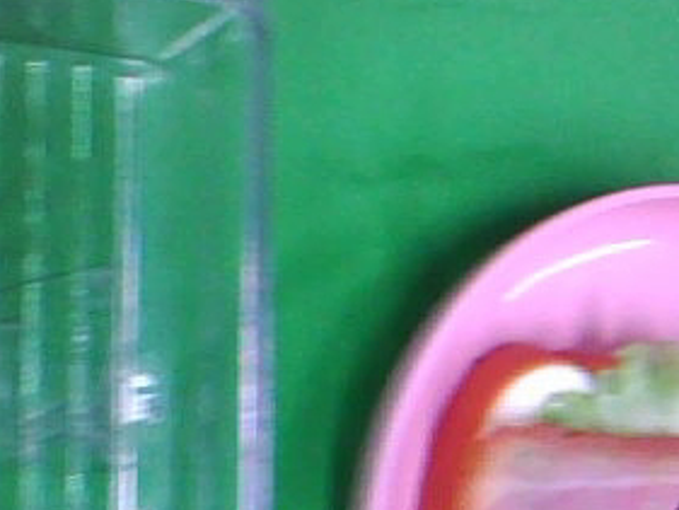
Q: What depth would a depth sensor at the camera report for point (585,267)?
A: Depth: 33.5 cm.
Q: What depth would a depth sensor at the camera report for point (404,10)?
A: Depth: 32.9 cm.
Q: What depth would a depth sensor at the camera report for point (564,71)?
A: Depth: 35.1 cm.
